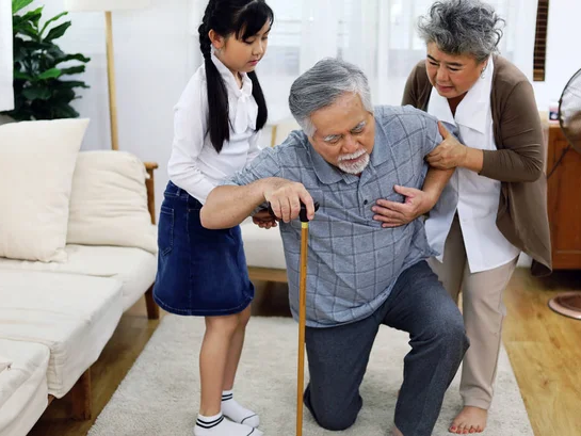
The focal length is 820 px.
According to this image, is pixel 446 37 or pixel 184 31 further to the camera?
pixel 184 31

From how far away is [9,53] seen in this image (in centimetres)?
347

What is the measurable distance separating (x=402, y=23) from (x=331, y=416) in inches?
87.4

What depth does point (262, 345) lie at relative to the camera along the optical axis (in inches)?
124

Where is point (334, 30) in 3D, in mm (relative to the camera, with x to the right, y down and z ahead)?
(213, -914, 3973)

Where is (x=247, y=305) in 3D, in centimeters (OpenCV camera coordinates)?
(-12, 26, 238)

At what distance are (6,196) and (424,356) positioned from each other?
159cm

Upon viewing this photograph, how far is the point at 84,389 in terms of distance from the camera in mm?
2522

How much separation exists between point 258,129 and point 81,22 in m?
2.14

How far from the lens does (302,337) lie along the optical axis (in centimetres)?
206

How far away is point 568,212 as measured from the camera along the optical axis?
149 inches

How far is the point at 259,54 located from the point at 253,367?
48.5 inches

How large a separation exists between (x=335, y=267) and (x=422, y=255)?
304mm

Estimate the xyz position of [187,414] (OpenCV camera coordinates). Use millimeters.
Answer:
(-326, 619, 2572)

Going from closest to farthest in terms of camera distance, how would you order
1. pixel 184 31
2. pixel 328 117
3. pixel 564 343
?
pixel 328 117 < pixel 564 343 < pixel 184 31

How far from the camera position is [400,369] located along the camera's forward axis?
2919mm

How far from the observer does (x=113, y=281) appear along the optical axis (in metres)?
2.79

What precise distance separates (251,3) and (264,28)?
76 millimetres

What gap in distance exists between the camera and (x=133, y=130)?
4287 mm

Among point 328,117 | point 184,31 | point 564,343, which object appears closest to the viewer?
point 328,117

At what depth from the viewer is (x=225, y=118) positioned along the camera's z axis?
7.11ft

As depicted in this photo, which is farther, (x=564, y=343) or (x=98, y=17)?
(x=98, y=17)
